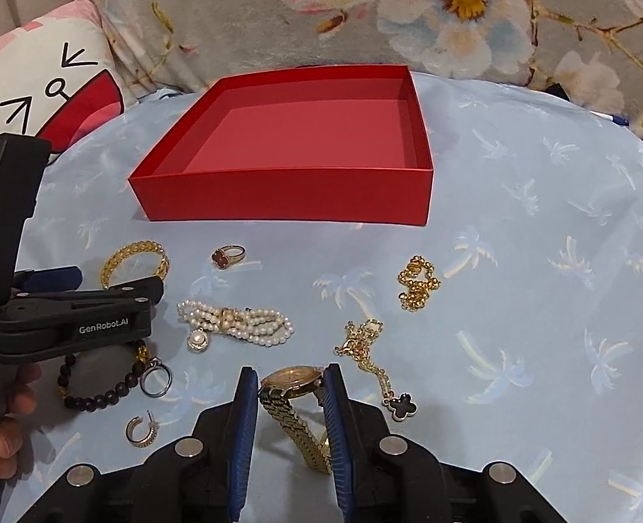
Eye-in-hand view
Input: If you measured from the camera, how much farther would the spot at pixel [334, 100] be than the spot at pixel [415, 403] (centimetres)? Leave out the unit.
Output: 26.3
Input: I'm wondering how far the spot at pixel [425, 369] is from the spot at pixel [463, 81]. In centimetres, please. Leave out the unit.
Output: 44.0
Input: Compute the depth of the spot at pixel [463, 81] in camera coordinates. In centimetres, please. Leave out the unit.
Output: 44.4
Input: Is the distance from the camera to the spot at pixel [425, 369] greater than the distance to the spot at pixel [322, 184]?
Output: no
Input: Camera-to-spot at pixel [55, 464] range (centimetres)? Leave out the unit.
Output: 13.7
Input: Less than 9 cm between the lens and the spot at pixel [90, 391]?
Output: no
Input: dist the spot at pixel [322, 184] to the spot at pixel [334, 100] (centimetres)? Leave out the unit.
Output: 23.7
Input: How distant is the spot at pixel [55, 464] from the spot at pixel [415, 403] (centimetres)? Leave out the unit.
Output: 20.3
